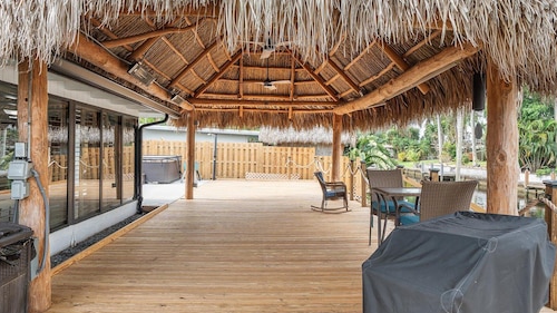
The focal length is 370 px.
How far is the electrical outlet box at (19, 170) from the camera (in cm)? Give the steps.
Edges: (7, 169), (30, 169)
Physical size ≈ 16.8 cm
Size in the image = 30 - 7 = 23 px
Distance from the camera = focal length · physical size / size in the image = 370 · 16.8 / 23 = 270.3 cm
